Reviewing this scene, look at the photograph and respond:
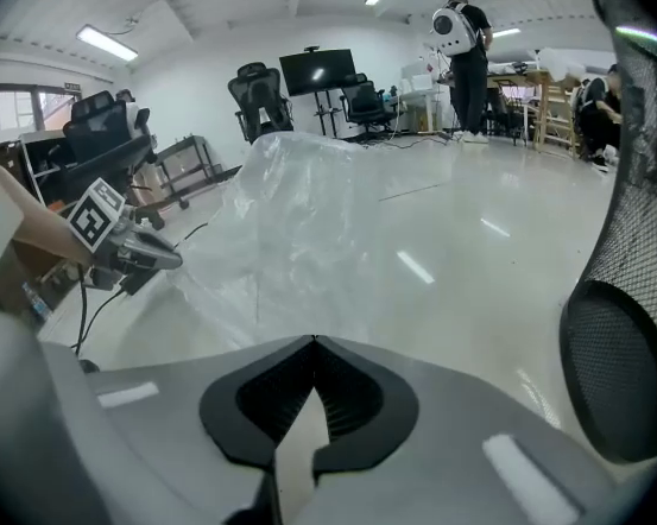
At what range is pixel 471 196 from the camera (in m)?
0.330

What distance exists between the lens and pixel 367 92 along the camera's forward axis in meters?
2.184

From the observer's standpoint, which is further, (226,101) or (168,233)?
(226,101)

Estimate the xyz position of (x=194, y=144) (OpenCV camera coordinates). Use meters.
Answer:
(-2.072, -1.825, 2.015)

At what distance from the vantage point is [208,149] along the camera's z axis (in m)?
2.468

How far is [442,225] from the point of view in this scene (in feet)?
0.884

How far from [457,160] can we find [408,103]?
3.709 metres

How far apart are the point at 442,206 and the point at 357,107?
303.8 centimetres

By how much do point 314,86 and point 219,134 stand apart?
184.5 centimetres

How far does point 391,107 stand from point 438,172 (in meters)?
3.529

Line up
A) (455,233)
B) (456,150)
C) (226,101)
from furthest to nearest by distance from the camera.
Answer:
(226,101) → (456,150) → (455,233)

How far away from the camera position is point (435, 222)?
0.912ft

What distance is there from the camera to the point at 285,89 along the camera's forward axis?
2.277 metres

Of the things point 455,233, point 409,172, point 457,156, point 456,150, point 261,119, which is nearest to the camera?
point 455,233

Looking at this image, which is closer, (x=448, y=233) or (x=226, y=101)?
(x=448, y=233)

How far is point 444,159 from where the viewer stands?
0.675 meters

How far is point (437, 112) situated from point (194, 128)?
443.2 cm

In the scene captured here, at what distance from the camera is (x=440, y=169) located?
0.544m

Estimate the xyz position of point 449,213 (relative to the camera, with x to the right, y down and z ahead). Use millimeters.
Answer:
(226, -89, 293)

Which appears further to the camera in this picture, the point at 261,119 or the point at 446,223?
the point at 261,119

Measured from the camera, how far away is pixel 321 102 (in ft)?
8.127

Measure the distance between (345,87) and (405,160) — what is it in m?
2.718

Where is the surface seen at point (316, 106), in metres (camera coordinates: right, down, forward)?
(-0.177, -2.776, 2.535)
